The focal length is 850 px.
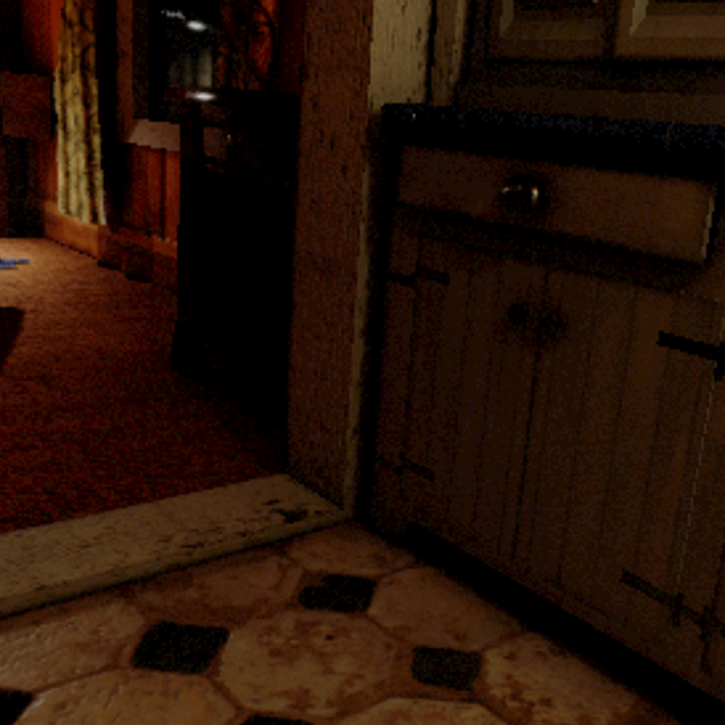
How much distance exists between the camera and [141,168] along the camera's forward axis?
400 centimetres

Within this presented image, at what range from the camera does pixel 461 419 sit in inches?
56.3

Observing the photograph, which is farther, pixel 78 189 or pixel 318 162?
pixel 78 189

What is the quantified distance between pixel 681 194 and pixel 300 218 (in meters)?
0.89

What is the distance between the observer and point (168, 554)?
5.00 ft

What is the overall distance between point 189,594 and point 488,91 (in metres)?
1.00

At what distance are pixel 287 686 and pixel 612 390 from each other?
619mm

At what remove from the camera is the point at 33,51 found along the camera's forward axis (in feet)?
16.3

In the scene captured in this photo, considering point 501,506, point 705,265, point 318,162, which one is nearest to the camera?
point 705,265

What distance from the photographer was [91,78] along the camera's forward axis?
3.97 meters

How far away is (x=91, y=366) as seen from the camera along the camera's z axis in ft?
8.88

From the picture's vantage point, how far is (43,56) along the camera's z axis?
484 centimetres

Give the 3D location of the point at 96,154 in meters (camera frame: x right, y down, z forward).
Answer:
(-1.13, -0.92, 4.03)

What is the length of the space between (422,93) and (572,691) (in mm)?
1070

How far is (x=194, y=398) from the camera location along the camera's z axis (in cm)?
246

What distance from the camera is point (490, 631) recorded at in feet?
4.45

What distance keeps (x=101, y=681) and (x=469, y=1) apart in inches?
49.6

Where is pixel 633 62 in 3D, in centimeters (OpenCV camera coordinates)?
(42, -46, 126)

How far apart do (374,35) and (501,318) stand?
0.56 meters

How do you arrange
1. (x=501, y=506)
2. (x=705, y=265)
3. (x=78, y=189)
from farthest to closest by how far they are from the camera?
(x=78, y=189) > (x=501, y=506) > (x=705, y=265)

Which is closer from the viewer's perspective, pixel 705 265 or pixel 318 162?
pixel 705 265

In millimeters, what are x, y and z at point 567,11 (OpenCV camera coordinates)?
(343, -575, 1358)
